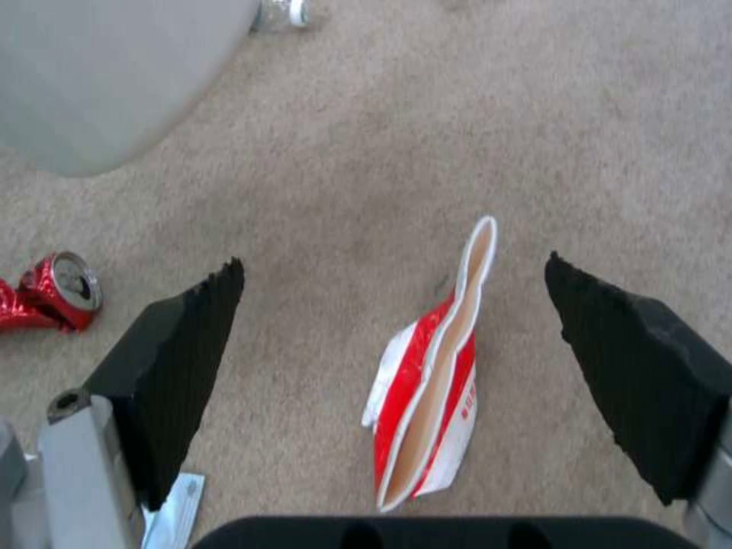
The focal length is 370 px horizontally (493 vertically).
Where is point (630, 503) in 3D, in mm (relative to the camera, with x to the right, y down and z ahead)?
(176, 114, 245)

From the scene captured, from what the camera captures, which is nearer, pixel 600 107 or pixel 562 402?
pixel 562 402

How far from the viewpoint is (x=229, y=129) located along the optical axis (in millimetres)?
501

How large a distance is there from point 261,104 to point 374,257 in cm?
27.4

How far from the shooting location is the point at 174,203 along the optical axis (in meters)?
0.444

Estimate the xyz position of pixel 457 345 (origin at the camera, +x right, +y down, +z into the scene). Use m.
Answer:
(0.054, 0.031, 0.220)

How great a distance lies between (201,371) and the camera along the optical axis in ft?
0.316

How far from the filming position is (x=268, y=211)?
424 millimetres

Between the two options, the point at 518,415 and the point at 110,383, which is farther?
the point at 518,415

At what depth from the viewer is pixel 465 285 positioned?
9.42 inches

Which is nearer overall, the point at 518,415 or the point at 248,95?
the point at 518,415

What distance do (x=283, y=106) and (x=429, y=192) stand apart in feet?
0.790

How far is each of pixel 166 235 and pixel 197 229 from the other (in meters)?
0.035

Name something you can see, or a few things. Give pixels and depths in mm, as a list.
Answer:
- crushed red can (49, 294): 343 mm
- carton (431, 382): 211 mm

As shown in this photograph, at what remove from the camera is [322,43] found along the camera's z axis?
0.579 meters

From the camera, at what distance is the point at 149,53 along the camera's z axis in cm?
20.1

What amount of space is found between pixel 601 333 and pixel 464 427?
0.621 ft

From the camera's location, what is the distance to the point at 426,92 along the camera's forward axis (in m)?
0.488
